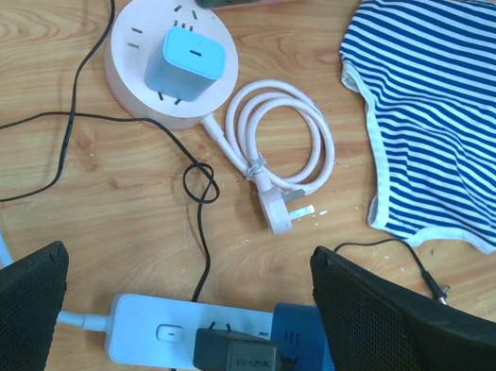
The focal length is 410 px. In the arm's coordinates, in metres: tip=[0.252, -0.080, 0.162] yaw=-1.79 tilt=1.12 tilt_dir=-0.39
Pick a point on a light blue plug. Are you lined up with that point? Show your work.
Light blue plug: at (188, 59)
Where the gripper would land if it went straight down: (115, 267)
Error right in the picture ≈ 0.025 m
Error up in the picture ≈ 0.127 m
Picture right, in the arm's axes = (cos(yaw), sin(yaw)) = (cos(-1.79), sin(-1.79)) = (-0.217, -0.976)
Picture up, in the arm's axes = (-sin(yaw), cos(yaw)) = (0.976, -0.217)
Move = error right * picture right + error up * picture up = 0.025 * (-0.217, -0.976) + 0.127 * (0.976, -0.217) = (0.119, -0.052) m
Goal = tip + move = (0.252, -0.080) + (0.119, -0.052) = (0.371, -0.132) m
Length of the move = sqrt(0.119^2 + (-0.052)^2) = 0.130 m
Lined up (within 0.02 m)? 0.130 >= 0.02, so no
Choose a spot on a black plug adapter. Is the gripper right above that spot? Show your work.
Black plug adapter: at (238, 357)
Where the gripper would land if it went straight down: (115, 267)
Error right in the picture ≈ 0.060 m
Error up in the picture ≈ -0.051 m
Picture right, in the arm's axes = (cos(yaw), sin(yaw)) = (cos(-1.79), sin(-1.79)) = (-0.217, -0.976)
Picture up, in the arm's axes = (-sin(yaw), cos(yaw)) = (0.976, -0.217)
Move = error right * picture right + error up * picture up = 0.060 * (-0.217, -0.976) + (-0.051) * (0.976, -0.217) = (-0.063, -0.047) m
Goal = tip + move = (0.252, -0.080) + (-0.063, -0.047) = (0.189, -0.127) m
Length of the move = sqrt((-0.063)^2 + (-0.047)^2) = 0.079 m
Lined up (within 0.02 m)? 0.079 >= 0.02, so no
